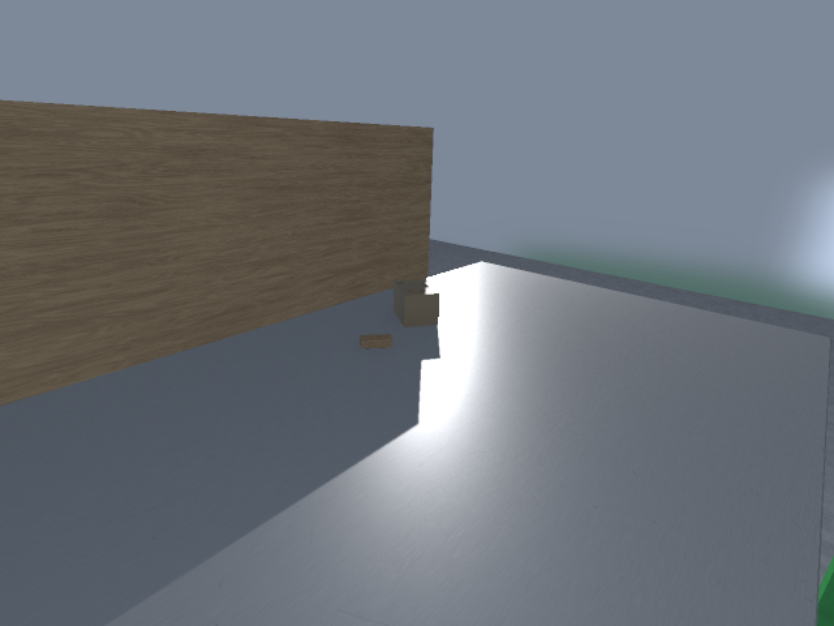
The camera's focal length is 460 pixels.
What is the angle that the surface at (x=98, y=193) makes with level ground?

around 90°

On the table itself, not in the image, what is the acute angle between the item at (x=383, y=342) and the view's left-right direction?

around 9°

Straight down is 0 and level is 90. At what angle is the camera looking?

around 69°

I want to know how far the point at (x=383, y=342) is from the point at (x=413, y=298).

around 14.6 cm

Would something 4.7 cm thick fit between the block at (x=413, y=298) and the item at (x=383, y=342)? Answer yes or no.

yes

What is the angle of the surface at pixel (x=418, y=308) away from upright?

around 0°

